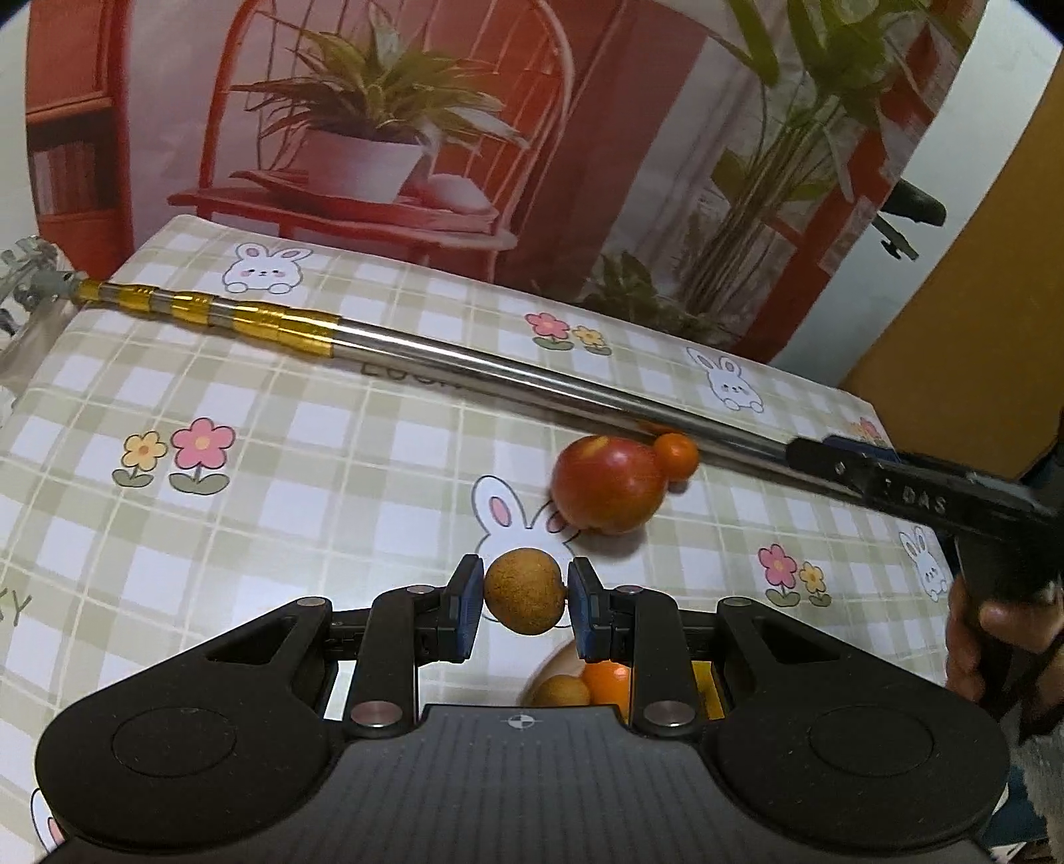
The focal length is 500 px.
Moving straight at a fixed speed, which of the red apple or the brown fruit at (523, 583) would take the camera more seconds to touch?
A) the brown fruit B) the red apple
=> B
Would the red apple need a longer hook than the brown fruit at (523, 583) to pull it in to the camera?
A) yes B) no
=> A
